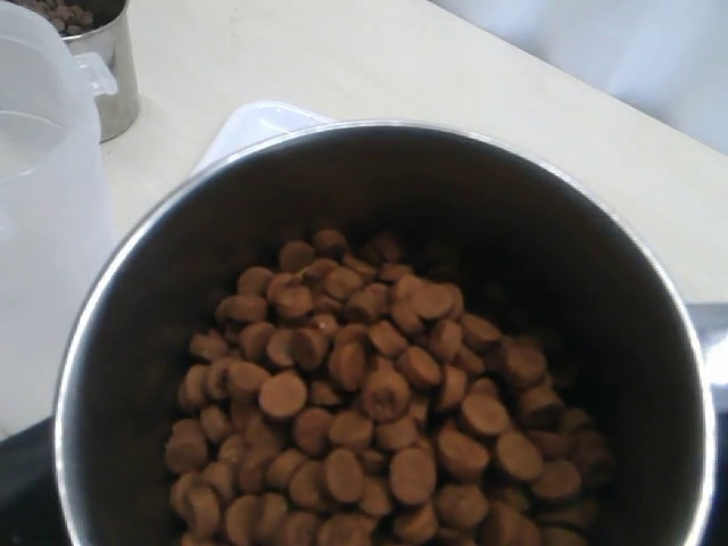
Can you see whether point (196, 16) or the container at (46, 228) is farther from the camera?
point (196, 16)

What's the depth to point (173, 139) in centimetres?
37.6cm

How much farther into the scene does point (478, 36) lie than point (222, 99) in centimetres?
13.2cm

